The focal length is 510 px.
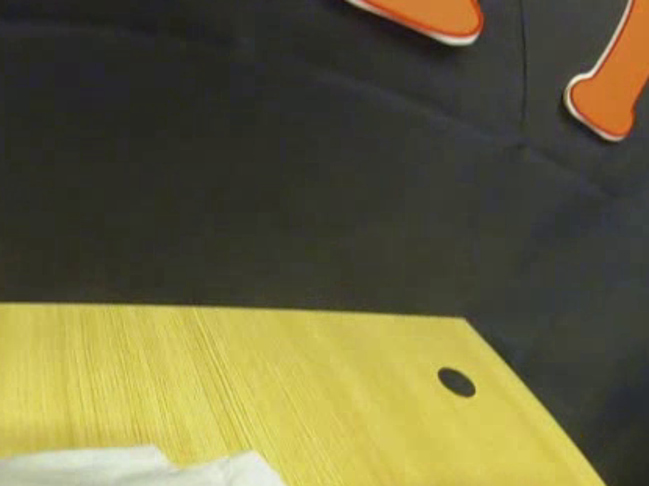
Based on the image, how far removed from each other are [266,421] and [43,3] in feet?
1.221

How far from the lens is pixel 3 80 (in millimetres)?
262

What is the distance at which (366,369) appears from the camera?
0.445 meters

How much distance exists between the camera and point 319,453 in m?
0.344

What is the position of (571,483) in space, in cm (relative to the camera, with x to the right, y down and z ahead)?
(23.6, 21.1, 35.7)

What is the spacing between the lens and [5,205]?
12.39 inches

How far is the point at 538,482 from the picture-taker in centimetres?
35.4

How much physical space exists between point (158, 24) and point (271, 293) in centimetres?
28.3

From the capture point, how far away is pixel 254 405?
0.369m

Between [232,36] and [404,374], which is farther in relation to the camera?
[404,374]

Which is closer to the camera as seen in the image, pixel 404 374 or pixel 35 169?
pixel 35 169

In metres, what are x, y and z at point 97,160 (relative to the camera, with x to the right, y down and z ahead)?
(-0.152, -0.073, 0.323)

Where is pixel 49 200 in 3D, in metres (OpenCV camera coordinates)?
(-0.196, -0.044, 0.328)

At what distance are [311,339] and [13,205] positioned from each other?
0.296 meters

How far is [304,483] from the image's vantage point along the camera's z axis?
314mm

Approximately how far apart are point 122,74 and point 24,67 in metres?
0.064

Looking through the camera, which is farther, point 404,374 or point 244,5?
point 404,374

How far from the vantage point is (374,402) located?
1.340 feet

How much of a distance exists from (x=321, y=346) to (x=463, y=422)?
6.12 inches

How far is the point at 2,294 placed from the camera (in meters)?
0.354

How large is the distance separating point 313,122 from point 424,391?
27.8 cm
